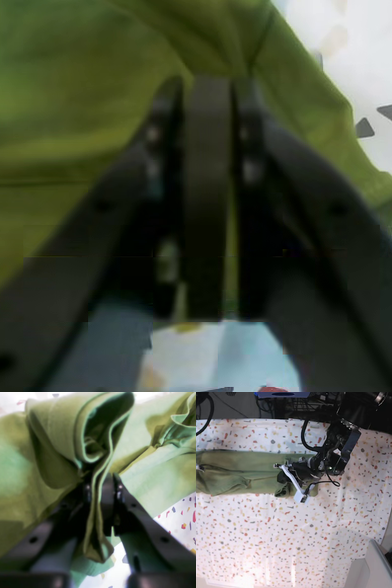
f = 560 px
camera proximity the spot at (183,348) vs the spot at (90,35) - The spot at (90,35).
distance from camera to the spot at (111,58) - 17.3 cm.
the spot at (201,126) camera depth - 9.7 cm.
distance camera to the spot at (377,258) - 7.4 cm.
the spot at (306,182) depth from viewpoint - 8.9 cm.
the spot at (21,29) z-depth - 17.0 cm.
distance from the spot at (201,126) to the spot at (377,258) - 3.9 cm.
